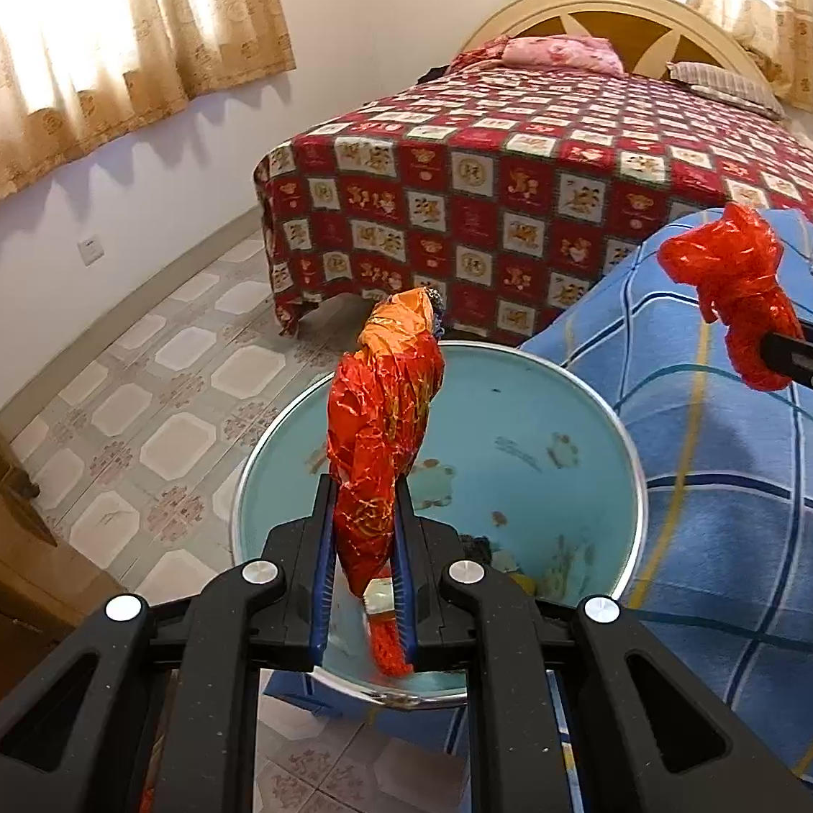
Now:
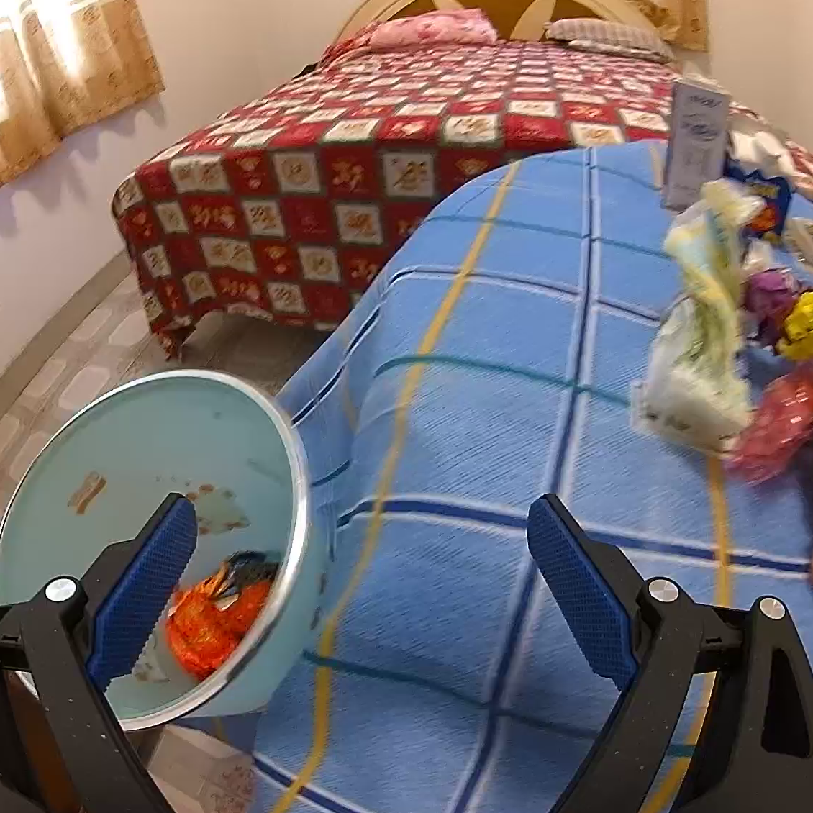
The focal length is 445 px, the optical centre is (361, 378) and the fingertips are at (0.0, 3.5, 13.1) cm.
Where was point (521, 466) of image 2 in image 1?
[780, 456]
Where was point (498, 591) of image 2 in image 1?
[778, 540]
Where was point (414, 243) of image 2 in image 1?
[648, 269]
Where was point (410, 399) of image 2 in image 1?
[701, 399]
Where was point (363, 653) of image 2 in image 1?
[669, 601]
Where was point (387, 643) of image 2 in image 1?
[697, 587]
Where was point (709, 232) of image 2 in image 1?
out of view
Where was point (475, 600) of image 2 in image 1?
[764, 547]
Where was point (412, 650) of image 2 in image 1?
[717, 590]
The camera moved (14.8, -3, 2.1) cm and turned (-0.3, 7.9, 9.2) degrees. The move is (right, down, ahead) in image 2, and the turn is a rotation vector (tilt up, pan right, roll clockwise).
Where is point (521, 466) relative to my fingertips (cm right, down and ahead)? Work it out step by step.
Match in image 1: (780, 456)
Lens distortion: too large to triangulate
Depth by eye ≈ 17.2 cm
Right of the camera ≈ 6.6 cm
Down from the camera ≈ 3.6 cm
From the fingertips = (right, down, depth) − fingertips = (6.6, 3.6, 17.2) − (0.0, 3.5, 13.1) = (6.6, 0.1, 4.1) cm
Would closing now pinch that exact spot? no
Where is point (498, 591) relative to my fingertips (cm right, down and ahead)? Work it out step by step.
Match in image 1: (778, 540)
Lens distortion: too large to triangulate
Depth by eye ≈ 14.2 cm
Right of the camera ≈ 5.0 cm
Down from the camera ≈ 7.7 cm
From the fingertips = (right, down, depth) − fingertips = (5.0, 7.7, 14.2) − (0.0, 3.5, 13.1) = (5.0, 4.2, 1.1) cm
Would closing now pinch that exact spot? no
